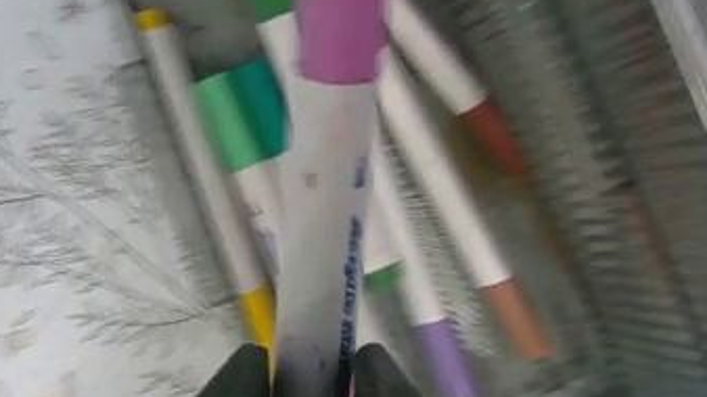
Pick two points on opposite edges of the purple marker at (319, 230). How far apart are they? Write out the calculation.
Actual size ≈ 1.0 cm
Edge pixels: (284, 227), (361, 235)
Apparent size = √((361 − 284)² + (235 − 227)²) = 77 px
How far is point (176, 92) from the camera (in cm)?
28.8
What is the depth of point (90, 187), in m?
0.291
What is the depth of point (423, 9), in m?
0.306
